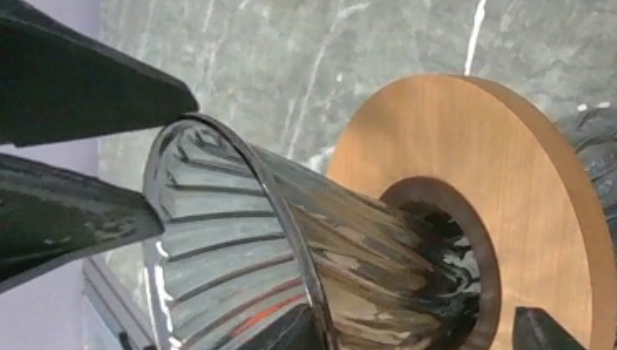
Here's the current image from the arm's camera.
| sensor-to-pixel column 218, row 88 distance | 56.5 centimeters |
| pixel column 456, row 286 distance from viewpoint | 20.6 centimeters |
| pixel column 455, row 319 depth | 20.5 centimeters |
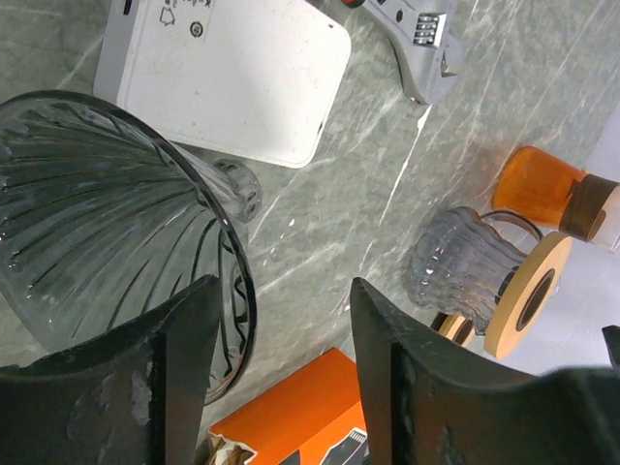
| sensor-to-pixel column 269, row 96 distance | 18.1 centimeters |
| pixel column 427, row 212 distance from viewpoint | 39.2 centimeters |
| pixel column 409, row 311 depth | 46.3 centimeters |
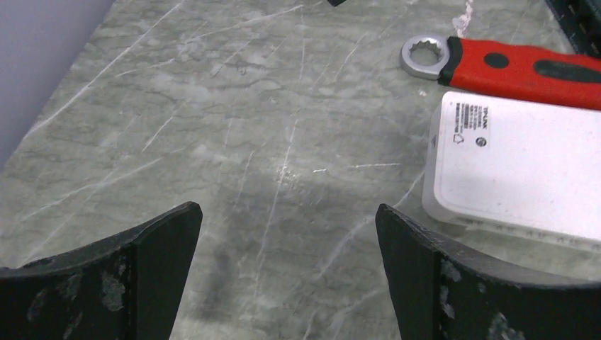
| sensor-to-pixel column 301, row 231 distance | 17.3 centimeters |
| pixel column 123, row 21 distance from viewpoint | 24.8 centimeters |
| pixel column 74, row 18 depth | 25.1 centimeters |
